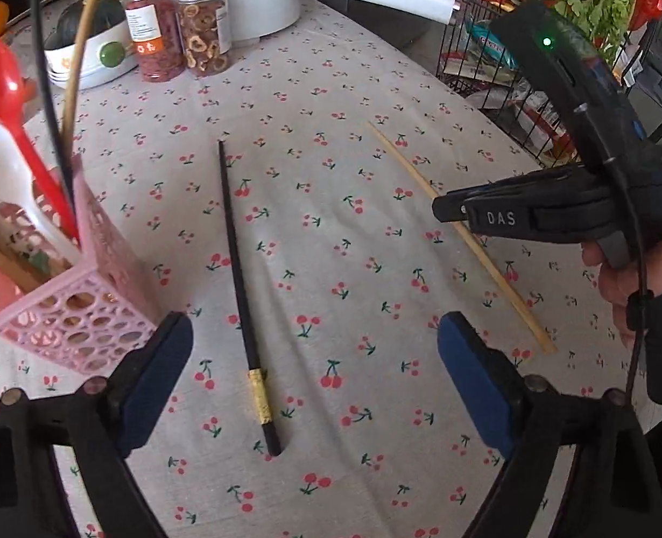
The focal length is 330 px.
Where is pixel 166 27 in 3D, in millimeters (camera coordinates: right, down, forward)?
(-175, -251, 249)

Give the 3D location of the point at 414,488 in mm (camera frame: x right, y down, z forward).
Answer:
(48, 127, 155)

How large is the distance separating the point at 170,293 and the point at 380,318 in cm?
13.6

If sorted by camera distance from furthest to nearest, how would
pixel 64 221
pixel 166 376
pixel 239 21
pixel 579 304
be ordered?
pixel 239 21 → pixel 579 304 → pixel 64 221 → pixel 166 376

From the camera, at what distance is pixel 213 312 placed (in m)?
0.20

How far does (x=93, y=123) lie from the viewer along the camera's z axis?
264 mm

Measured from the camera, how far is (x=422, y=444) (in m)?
0.17

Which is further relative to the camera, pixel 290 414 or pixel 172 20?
pixel 172 20

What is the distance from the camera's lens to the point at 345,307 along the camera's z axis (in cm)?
20.7

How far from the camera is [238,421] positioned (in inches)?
6.65

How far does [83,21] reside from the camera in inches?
3.34

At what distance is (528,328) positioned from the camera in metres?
0.20

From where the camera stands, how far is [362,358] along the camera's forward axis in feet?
0.63

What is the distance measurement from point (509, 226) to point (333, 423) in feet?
0.45

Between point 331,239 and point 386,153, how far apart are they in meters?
0.10

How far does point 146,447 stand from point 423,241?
229 millimetres

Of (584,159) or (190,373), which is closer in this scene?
(584,159)
